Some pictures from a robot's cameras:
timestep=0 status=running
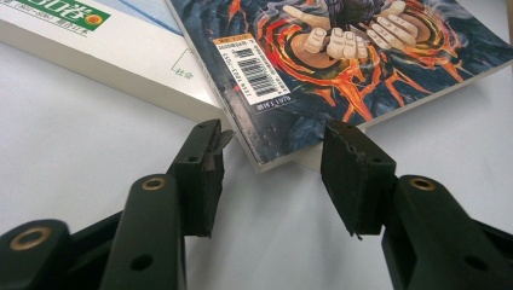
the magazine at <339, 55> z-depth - 13.2 centimeters.
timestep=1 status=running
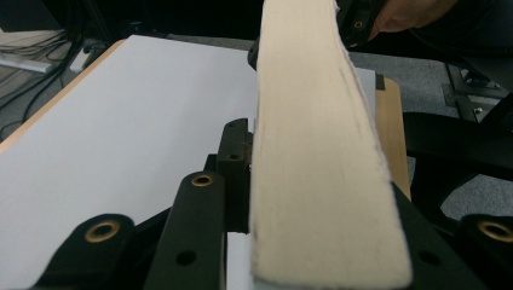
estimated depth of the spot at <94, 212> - 31.0 centimeters.
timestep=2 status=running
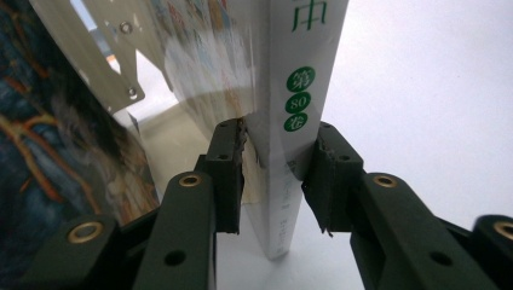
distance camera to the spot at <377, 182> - 7.3 centimeters.
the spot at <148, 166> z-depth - 23.5 centimeters.
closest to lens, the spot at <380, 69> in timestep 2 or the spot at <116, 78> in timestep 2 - The spot at <116, 78> in timestep 2.
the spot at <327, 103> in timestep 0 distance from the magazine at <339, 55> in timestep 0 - 3.3 centimeters.
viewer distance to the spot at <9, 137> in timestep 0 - 10.9 centimeters.
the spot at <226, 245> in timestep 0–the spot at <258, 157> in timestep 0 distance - 3.8 centimeters.
